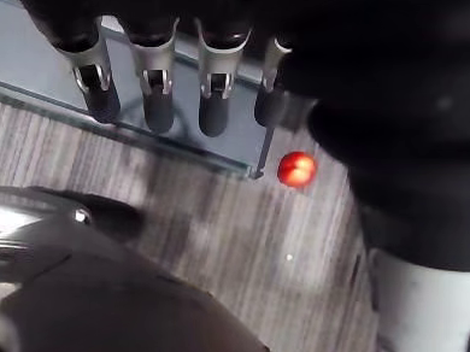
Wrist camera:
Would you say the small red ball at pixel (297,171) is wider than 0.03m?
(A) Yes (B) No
(A) Yes
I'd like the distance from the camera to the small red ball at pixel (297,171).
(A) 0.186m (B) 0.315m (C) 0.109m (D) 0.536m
(D) 0.536m
